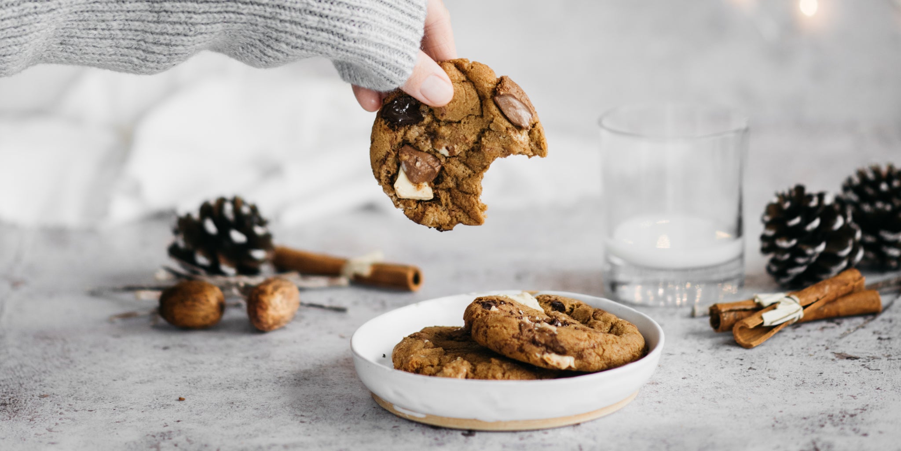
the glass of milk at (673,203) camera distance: 75 cm.
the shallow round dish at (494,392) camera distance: 55 cm.
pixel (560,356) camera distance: 56 cm.
